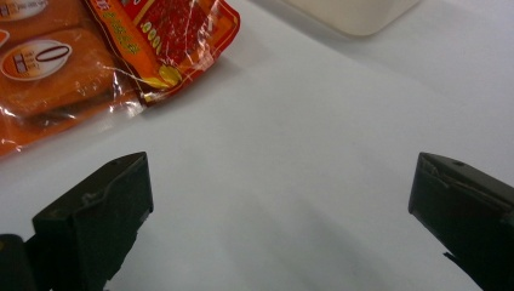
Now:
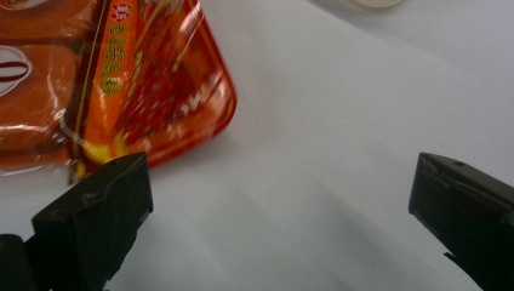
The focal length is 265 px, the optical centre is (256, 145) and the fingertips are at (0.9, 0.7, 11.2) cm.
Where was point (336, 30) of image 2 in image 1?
[321, 56]
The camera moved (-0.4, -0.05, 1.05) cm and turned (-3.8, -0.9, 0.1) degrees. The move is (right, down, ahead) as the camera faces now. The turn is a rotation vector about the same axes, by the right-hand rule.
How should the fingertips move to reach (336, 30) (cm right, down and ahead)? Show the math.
In image 1: (321, 56)
Lens distortion: small
With the camera's turn undone = (321, 56) rotated by (3.8, 0.9, -0.1) degrees = (327, 35)
Disparity in x = 327 - 336 = -9 px, too small to triangulate
Estimated depth: about 18.7 cm
Right of the camera = (x - centre x) * depth / focal length = (336 - 256) * 18.7 / 265 = 5.6 cm
Down from the camera = (y - centre y) * depth / focal length = (30 - 145) * 18.7 / 265 = -8.1 cm
Offset = (right, down, depth) - fingertips = (5.6, -8.1, 18.7) - (0.9, 0.7, 11.2) = (4.7, -8.8, 7.5) cm
Would closing now pinch that exact spot? no
